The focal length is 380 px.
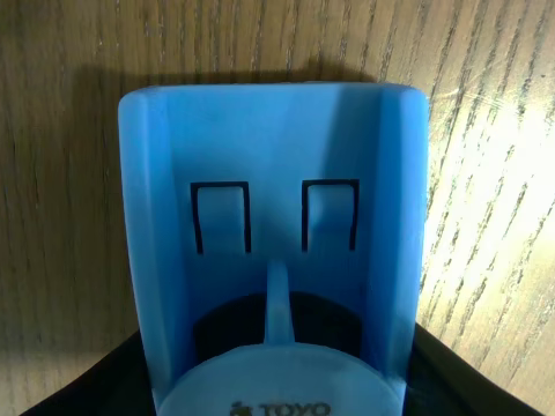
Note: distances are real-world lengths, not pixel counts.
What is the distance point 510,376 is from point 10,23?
0.500 ft

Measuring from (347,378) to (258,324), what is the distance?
0.021 m

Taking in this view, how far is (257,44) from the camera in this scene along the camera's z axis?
74 millimetres

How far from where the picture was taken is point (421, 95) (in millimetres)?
63

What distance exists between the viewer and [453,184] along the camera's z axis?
0.087 meters

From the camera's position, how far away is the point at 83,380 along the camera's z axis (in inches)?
2.44

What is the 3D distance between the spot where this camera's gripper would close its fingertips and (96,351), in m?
0.049

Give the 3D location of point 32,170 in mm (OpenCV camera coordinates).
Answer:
(-53, -8, 81)

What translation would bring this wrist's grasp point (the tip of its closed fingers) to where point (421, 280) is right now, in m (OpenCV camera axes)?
(0.036, -0.016, 0.001)

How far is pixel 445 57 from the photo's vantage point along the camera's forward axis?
0.077 m

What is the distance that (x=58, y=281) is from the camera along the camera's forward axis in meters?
0.091

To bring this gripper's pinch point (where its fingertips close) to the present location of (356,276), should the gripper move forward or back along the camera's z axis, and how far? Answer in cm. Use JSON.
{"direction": "back", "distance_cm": 1.7}

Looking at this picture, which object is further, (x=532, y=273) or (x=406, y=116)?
(x=532, y=273)

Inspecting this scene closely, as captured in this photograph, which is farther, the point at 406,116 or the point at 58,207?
the point at 58,207

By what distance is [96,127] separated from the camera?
0.079 metres

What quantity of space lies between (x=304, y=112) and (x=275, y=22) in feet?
0.067

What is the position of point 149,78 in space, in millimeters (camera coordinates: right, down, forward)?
(-26, -26, 76)

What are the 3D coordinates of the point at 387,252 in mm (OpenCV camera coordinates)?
(20, 8, 69)

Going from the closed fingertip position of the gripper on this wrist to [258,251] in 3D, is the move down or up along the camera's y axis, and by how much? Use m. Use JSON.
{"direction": "up", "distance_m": 0.026}

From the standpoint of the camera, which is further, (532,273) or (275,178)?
(532,273)

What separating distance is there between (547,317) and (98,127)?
4.90 inches

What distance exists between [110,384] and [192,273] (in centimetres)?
2.4

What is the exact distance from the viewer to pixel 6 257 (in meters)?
0.089

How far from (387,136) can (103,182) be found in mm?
61

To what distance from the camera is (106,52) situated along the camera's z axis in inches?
2.91
